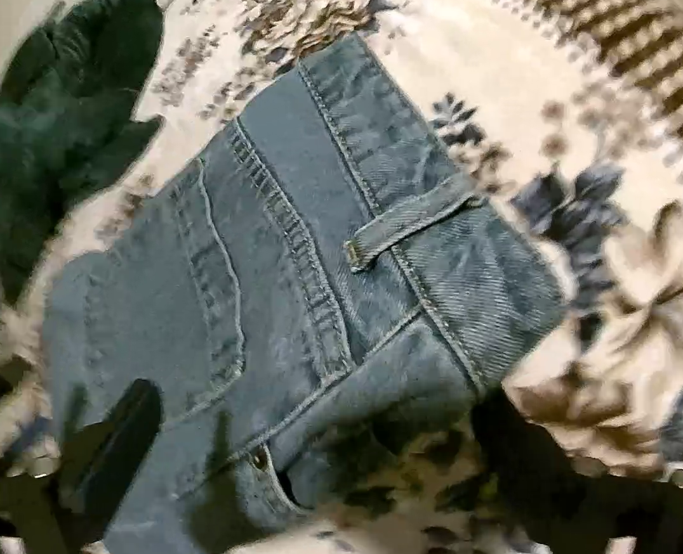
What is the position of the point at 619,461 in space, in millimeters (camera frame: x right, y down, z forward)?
(222, 144, 226)

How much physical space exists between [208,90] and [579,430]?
2.544 feet

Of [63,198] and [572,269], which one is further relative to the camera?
[63,198]

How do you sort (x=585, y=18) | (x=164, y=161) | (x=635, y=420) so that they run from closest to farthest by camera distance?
(x=635, y=420) < (x=585, y=18) < (x=164, y=161)

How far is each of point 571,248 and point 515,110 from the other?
5.89 inches

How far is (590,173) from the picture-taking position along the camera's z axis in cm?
28.7

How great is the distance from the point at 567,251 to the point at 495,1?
0.332 meters

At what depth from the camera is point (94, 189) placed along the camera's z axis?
0.789 meters

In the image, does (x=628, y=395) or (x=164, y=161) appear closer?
(x=628, y=395)

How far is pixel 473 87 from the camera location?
1.209ft

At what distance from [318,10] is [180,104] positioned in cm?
35.1

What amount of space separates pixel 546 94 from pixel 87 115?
3.266 ft

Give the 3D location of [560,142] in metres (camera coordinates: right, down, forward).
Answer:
(0.204, -0.122, 0.306)

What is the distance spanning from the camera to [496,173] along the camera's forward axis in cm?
33.7

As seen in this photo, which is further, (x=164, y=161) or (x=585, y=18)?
(x=164, y=161)

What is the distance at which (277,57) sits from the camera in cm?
57.7

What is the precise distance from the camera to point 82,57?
881 millimetres

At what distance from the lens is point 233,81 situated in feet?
2.069

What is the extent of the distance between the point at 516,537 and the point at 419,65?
499mm

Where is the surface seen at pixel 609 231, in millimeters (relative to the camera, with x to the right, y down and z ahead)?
(225, -37, 271)

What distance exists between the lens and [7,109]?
0.779 meters

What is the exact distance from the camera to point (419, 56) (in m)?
0.418

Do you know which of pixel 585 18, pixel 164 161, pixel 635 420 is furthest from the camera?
pixel 164 161
